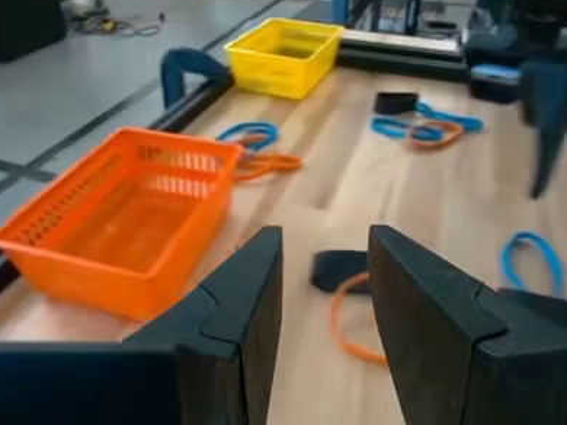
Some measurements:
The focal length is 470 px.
1. Need the left-right offset of the orange basket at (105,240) wrt the fingertips. [mm] Answer in JSON. Count right as positive.
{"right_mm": -151}
2. I need the approach-axis distance from the fingertips to the orange basket. [mm] Answer in JSON.
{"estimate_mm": 222}
